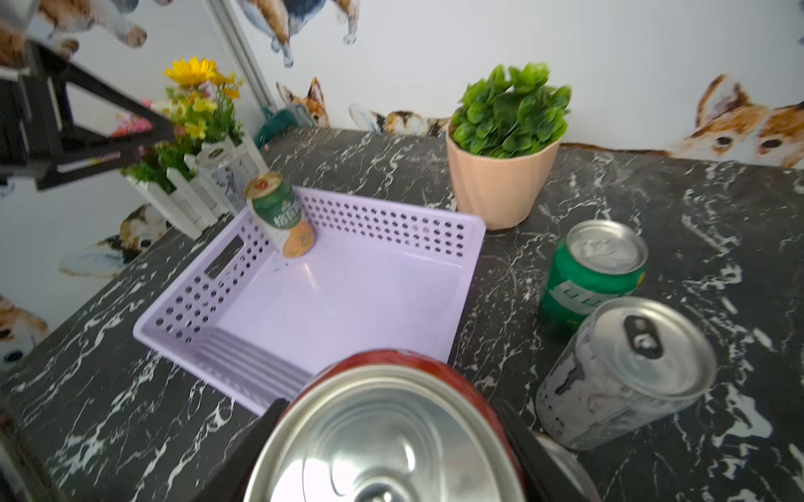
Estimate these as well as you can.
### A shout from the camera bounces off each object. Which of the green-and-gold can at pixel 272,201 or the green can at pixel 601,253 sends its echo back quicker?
the green can

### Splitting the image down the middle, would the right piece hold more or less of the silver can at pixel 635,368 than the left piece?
more

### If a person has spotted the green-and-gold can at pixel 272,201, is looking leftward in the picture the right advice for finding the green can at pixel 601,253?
no

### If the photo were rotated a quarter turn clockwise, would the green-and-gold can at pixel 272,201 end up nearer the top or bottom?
top

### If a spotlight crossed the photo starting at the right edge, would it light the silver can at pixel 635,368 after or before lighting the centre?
before

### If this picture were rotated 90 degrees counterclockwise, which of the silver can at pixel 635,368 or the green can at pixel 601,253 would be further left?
the green can

